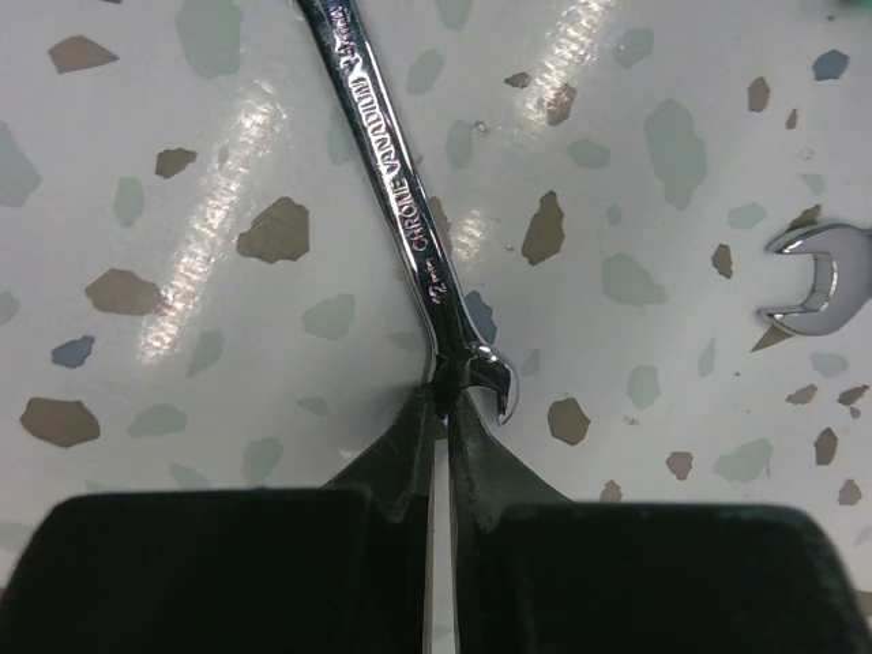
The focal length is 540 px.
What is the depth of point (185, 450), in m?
0.15
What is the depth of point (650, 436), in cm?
16.6
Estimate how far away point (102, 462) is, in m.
0.15
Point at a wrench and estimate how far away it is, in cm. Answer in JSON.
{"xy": [839, 245], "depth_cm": 15.3}
